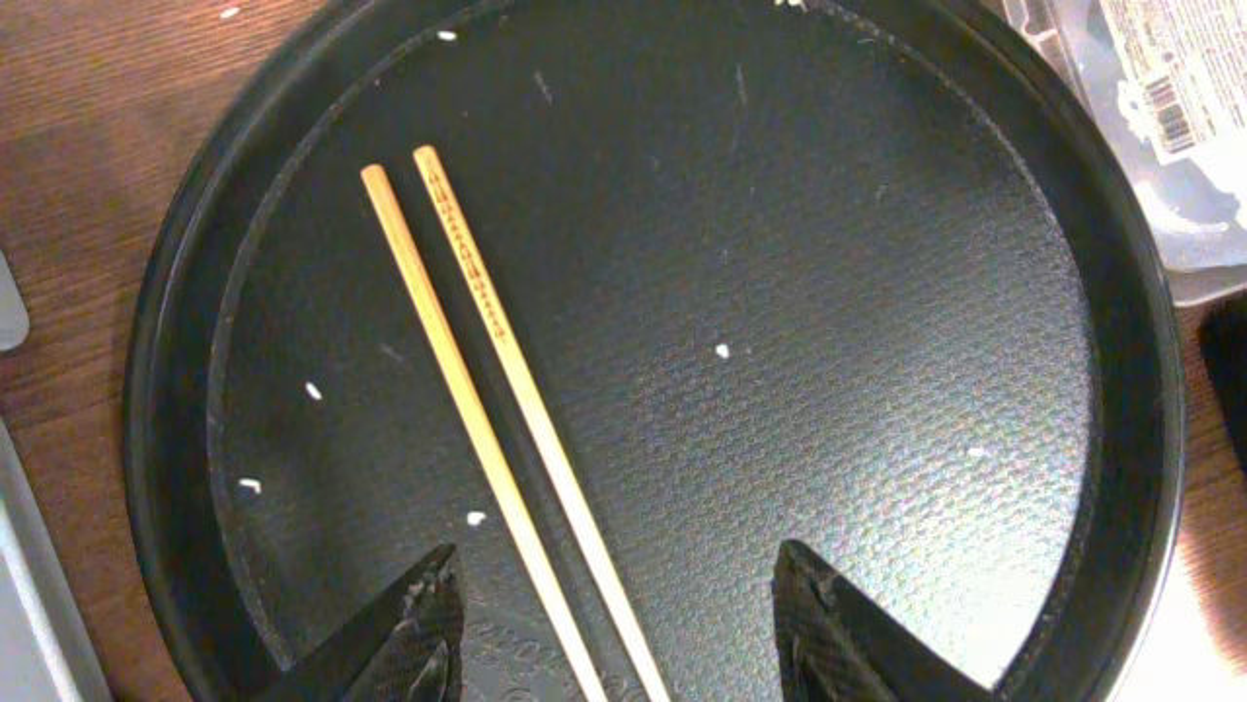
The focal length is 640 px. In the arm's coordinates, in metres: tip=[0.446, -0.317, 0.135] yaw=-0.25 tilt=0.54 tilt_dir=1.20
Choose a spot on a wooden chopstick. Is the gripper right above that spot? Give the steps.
Wooden chopstick: at (400, 240)
Going straight down, the gripper lands at: (595, 474)
Offset right in the image: about -0.071 m
Offset up in the image: about 0.082 m
Image right, in the arm's axes = (cos(yaw), sin(yaw)) = (cos(-0.25), sin(-0.25)) = (0.969, -0.247)
Image up, in the arm's axes = (-sin(yaw), cos(yaw)) = (0.247, 0.969)
Move = offset right * image right + offset up * image up = -0.071 * (0.969, -0.247) + 0.082 * (0.247, 0.969) = (-0.049, 0.097) m
New position = tip + move = (0.446, -0.317) + (-0.049, 0.097) = (0.397, -0.220) m
Distance to move = sqrt((-0.049)^2 + 0.097^2) = 0.109 m
Lined up (within 0.02 m)? 0.109 >= 0.02, so no
